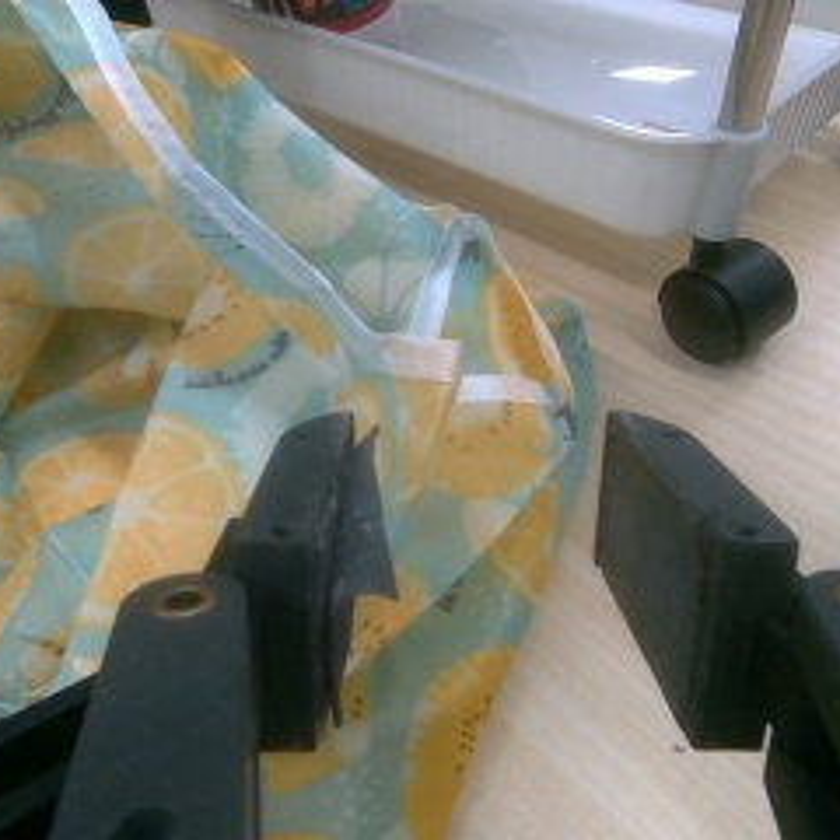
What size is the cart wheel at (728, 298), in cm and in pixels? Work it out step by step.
Actual span ≈ 3.8 cm
Opposite edges: (690, 350), (765, 250)
Span in pixels = √((765 - 690)² + (350 - 250)²) = 125 px
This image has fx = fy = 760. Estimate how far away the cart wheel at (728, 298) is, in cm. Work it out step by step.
Distance = focal length × actual span / span in pixels = 760 × 3.8 / 125 = 23.1 cm
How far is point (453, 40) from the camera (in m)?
0.38
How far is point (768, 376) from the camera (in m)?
0.25
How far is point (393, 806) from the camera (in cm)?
14.8
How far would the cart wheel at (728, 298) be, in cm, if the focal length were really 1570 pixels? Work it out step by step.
Distance = focal length × actual span / span in pixels = 1570 × 3.8 / 125 = 47.7 cm
